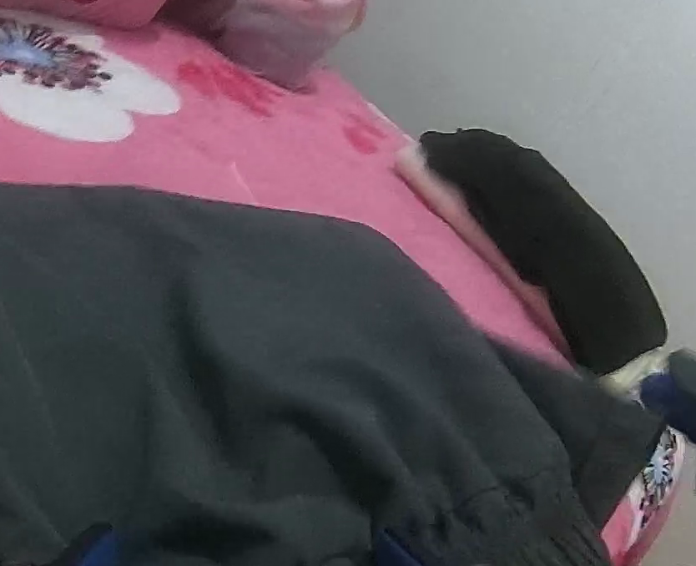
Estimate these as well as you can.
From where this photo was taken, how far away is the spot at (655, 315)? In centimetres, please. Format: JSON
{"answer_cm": 59.6}
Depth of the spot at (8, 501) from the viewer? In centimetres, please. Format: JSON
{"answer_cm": 12.5}
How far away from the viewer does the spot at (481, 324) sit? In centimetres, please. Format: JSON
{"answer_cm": 44.8}
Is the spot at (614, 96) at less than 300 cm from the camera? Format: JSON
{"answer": true}
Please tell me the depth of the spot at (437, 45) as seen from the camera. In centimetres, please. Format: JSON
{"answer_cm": 151.1}
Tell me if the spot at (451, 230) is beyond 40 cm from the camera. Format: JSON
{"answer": true}
